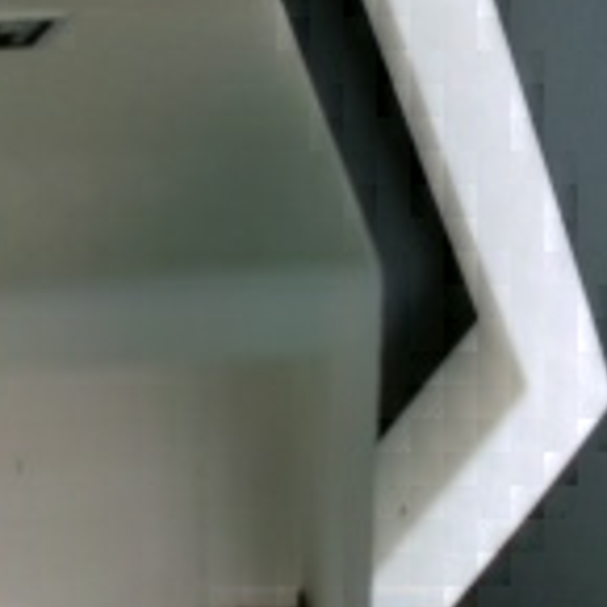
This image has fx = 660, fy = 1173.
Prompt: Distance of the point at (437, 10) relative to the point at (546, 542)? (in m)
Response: Approx. 0.123 meters.

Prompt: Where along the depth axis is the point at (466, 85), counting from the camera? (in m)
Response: Approx. 0.159 meters.

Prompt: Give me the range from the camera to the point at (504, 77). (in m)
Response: Approx. 0.160 meters.

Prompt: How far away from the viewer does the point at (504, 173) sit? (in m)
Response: Approx. 0.166 meters.

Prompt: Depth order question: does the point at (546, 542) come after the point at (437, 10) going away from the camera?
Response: Yes.

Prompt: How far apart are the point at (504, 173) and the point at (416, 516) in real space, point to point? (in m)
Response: Approx. 0.058 meters.

